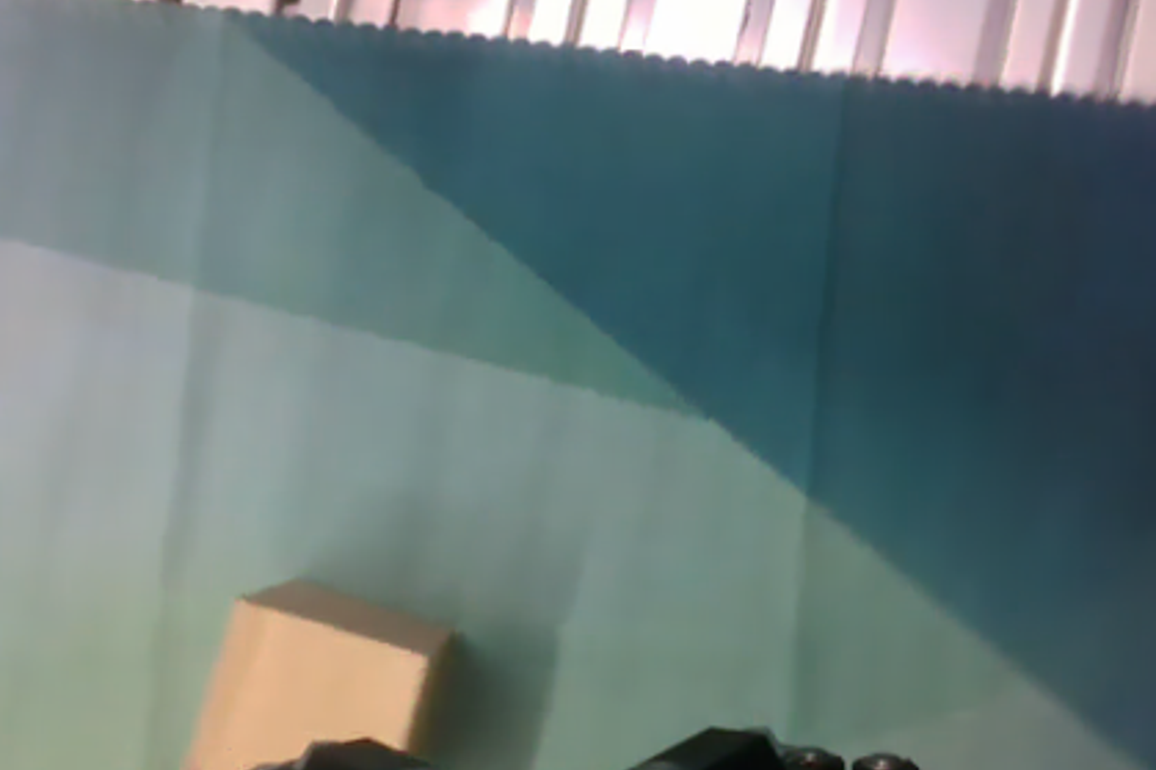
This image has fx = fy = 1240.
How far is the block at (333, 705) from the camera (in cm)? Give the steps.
Physical size ~ 6.1 cm
Edges: (216, 666), (415, 733)
Size in the image = sqrt((415 - 216)**2 + (733 - 666)**2) = 210 px
Distance from the camera = focal length * physical size / size in the image = 1240 * 6.1 / 210 = 36.0 cm
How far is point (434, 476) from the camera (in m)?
0.422
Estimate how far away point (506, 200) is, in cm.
42.4
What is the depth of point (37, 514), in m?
0.426
